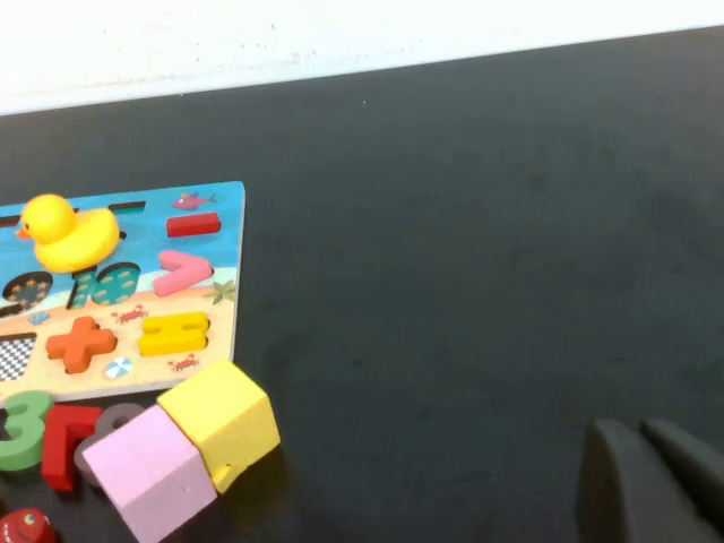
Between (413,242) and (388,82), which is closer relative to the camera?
(413,242)

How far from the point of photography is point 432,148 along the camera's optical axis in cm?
50.5

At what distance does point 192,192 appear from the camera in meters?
0.484

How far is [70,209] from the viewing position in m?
0.406

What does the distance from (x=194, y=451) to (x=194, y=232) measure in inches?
7.74

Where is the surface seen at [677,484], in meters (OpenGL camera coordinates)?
(0.042, -0.026, -0.089)

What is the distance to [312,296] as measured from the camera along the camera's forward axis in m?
0.395

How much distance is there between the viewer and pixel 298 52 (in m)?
0.606

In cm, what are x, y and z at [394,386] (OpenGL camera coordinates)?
(2.1, -5.4, -34.1)

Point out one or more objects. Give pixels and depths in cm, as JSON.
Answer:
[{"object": "board", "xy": [221, 242], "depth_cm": 43.7}]

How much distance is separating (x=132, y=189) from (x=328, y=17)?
0.756 feet

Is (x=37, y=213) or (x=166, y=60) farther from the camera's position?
(x=166, y=60)

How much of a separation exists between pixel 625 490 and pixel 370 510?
0.712 feet

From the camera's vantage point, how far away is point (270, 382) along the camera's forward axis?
1.143 feet

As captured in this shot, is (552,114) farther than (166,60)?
No

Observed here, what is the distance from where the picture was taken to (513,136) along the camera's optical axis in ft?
1.665

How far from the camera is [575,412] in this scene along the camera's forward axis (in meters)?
0.320

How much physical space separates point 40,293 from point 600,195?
351 mm
